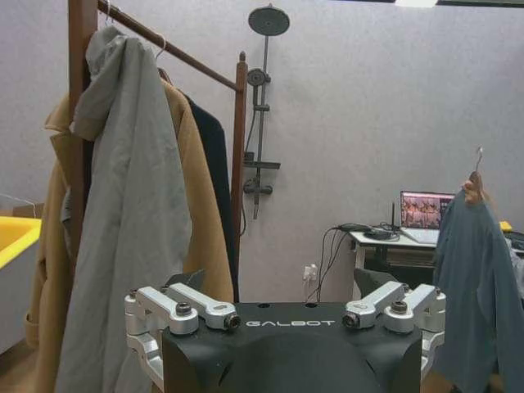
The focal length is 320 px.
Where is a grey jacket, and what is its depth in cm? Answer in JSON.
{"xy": [137, 223], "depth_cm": 48.7}
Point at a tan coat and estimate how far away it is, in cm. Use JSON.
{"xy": [206, 253], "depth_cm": 62.7}
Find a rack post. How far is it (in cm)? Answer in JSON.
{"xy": [84, 20], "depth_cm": 58.9}
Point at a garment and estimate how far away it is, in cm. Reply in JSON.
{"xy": [473, 270], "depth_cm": 113.5}
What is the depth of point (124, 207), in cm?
49.7
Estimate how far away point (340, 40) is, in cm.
210.8
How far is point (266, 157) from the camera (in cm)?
219.9
